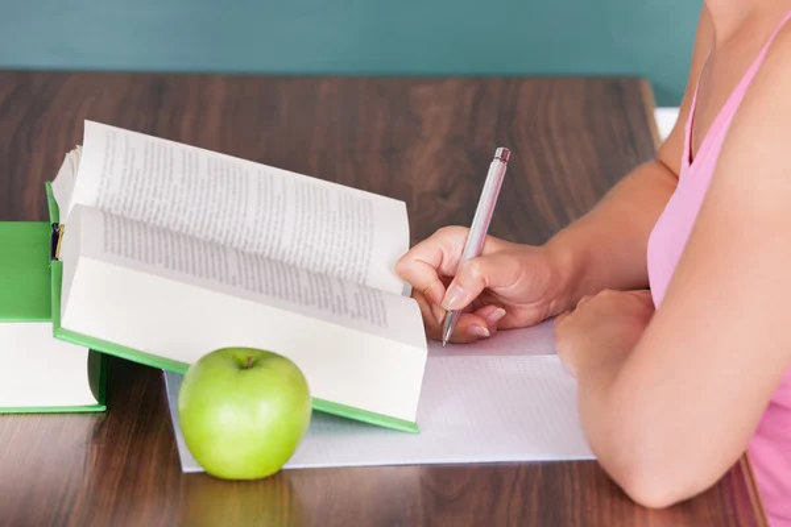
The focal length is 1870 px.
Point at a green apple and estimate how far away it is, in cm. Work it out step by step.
Location: (243, 411)
Endpoints: (206, 472), (278, 355)
Size in pixels = √((278 - 206)² + (472 - 355)²) = 137 px
True size ≈ 7.7 cm
Depth = focal length × true size / size in pixels = 1870 × 7.7 / 137 = 105.1 cm
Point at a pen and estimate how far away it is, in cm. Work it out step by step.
Location: (479, 224)
Endpoints: (442, 343), (502, 148)
Size in pixels = √((502 - 442)² + (343 - 148)²) = 204 px
True size ≈ 13.7 cm
Depth = focal length × true size / size in pixels = 1870 × 13.7 / 204 = 125.6 cm
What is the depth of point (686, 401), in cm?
104.8
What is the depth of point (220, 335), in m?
1.120
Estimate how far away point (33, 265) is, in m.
1.207
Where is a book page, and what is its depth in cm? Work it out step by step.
Location: (245, 274)
Endpoints: (71, 227), (422, 327)
Size in pixels = √((422 - 71)² + (327 - 227)²) = 365 px
True size ≈ 22.4 cm
Depth = focal length × true size / size in pixels = 1870 × 22.4 / 365 = 114.8 cm
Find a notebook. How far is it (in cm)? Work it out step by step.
Location: (456, 413)
Endpoints: (179, 452), (575, 393)
Size in pixels = √((575 - 179)² + (452 - 393)²) = 400 px
True size ≈ 24.6 cm
Depth = focal length × true size / size in pixels = 1870 × 24.6 / 400 = 115.0 cm
